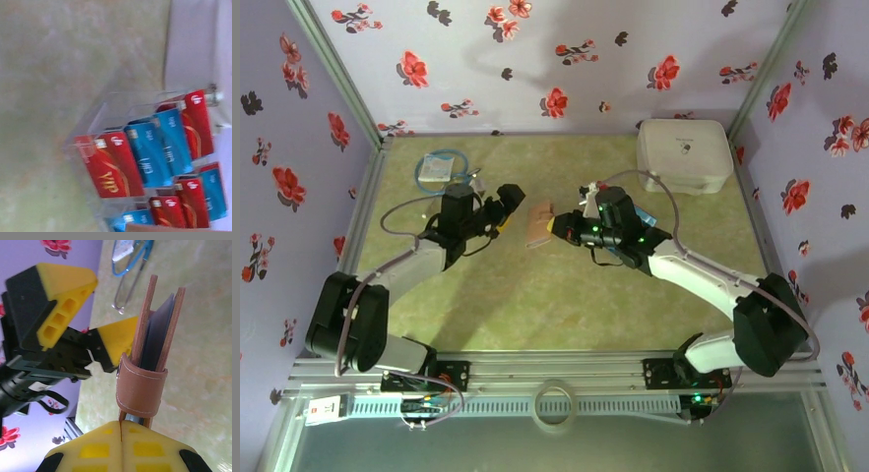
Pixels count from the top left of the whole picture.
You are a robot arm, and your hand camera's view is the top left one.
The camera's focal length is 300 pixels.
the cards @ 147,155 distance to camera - 32.2 cm
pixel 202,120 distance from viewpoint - 32.9 cm
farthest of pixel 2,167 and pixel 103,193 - pixel 103,193
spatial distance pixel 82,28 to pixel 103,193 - 18.1 cm
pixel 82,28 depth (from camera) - 32.2 cm
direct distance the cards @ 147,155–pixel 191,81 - 20.5 cm
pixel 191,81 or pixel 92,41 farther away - pixel 191,81
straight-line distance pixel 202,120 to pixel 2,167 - 20.5 cm
